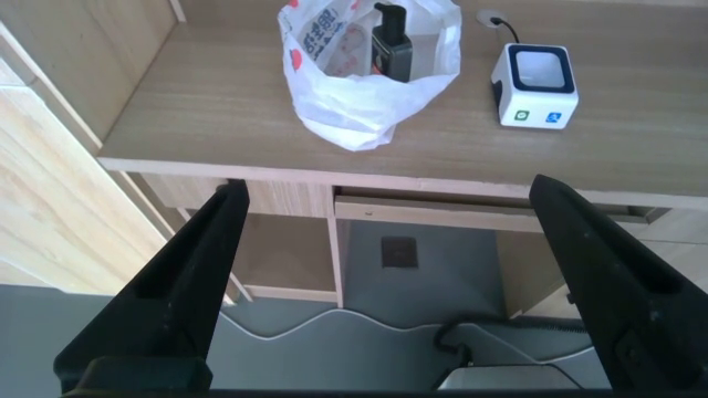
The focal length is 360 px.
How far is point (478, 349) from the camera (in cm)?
103.8
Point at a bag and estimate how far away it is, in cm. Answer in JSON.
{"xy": [354, 90], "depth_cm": 44.4}
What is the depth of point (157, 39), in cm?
60.7
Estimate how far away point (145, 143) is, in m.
0.50
